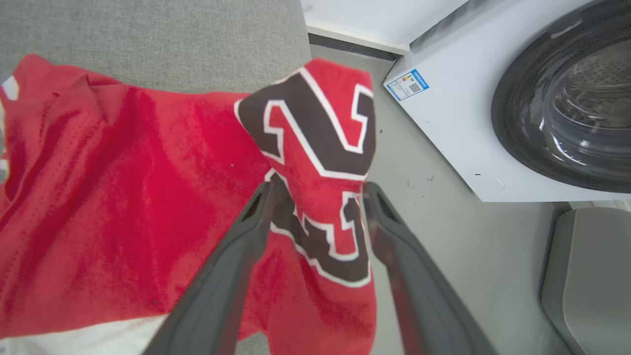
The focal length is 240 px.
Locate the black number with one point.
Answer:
[306,123]

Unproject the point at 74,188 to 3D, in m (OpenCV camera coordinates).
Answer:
(-0.128, 0.008, 0.124)

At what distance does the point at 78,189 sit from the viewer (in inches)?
4.96

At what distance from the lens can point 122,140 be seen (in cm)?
13.8

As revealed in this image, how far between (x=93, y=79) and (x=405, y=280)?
7.13 inches

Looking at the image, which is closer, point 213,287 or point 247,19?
point 213,287

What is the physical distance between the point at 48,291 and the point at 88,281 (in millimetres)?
17

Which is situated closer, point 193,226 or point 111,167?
point 111,167

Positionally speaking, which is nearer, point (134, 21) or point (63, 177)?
point (63, 177)

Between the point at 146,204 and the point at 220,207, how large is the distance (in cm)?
4.4

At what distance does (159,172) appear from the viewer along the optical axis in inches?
5.89

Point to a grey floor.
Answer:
(444,236)

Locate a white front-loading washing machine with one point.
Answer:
(469, 123)

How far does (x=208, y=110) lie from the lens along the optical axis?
0.163m

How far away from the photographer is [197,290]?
2.40 inches

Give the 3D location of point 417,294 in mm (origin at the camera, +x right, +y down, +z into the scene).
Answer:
(27, 31, 61)

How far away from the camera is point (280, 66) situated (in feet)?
0.740

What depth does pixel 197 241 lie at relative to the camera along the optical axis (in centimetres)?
16.0

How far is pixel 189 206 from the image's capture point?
0.160m
